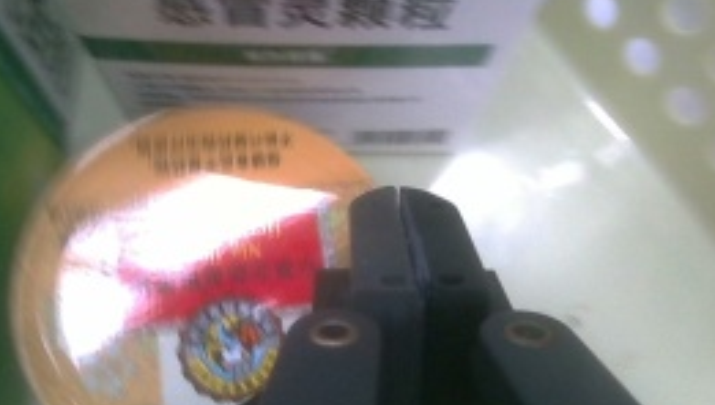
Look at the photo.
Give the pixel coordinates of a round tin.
column 171, row 285
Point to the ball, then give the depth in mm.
There isn't a ball in this view.
